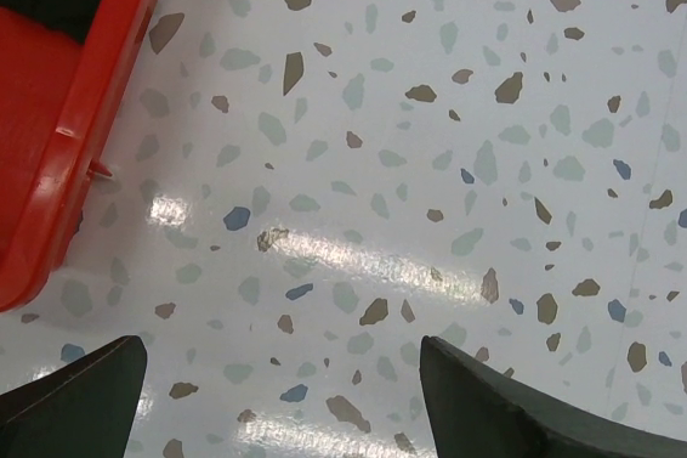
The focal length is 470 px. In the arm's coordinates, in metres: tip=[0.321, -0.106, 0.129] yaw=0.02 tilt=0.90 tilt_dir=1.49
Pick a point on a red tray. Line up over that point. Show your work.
Red tray: pixel (13, 102)
Where the gripper would land: (261, 325)
Gap right in the picture: about -0.131 m
Gap up in the picture: about 0.117 m
Picture right, in the arm's axes = (cos(yaw), sin(yaw)) = (cos(0.02), sin(0.02)) = (1.000, 0.020)
Picture up, in the arm's axes = (-sin(yaw), cos(yaw)) = (-0.020, 1.000)
Move = gap right * picture right + gap up * picture up = -0.131 * (1.000, 0.020) + 0.117 * (-0.020, 1.000) = (-0.133, 0.114) m
Goal = tip + move = (0.321, -0.106) + (-0.133, 0.114) = (0.188, 0.008) m
Distance to move = sqrt((-0.133)^2 + 0.114^2) = 0.175 m
Lined up before the move (within 0.02 m)? 0.175 >= 0.02, so no
